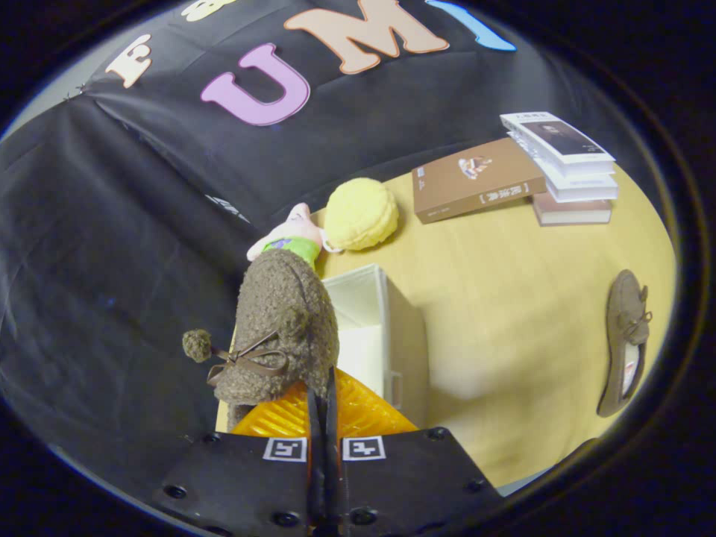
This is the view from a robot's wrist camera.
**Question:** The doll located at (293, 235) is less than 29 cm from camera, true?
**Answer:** nope

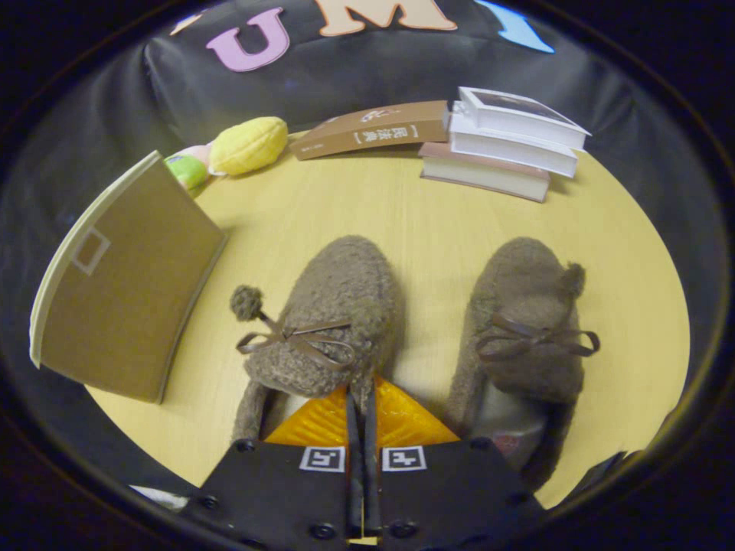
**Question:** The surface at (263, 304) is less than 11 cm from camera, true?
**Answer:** nope

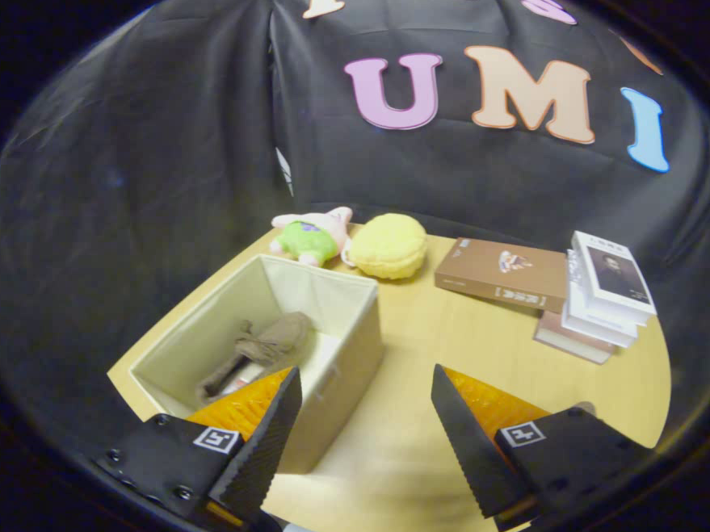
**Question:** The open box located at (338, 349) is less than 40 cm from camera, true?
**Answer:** yep

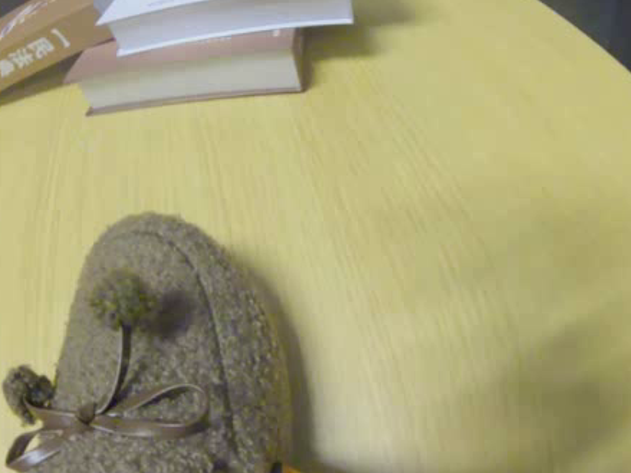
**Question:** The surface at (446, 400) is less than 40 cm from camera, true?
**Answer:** yep

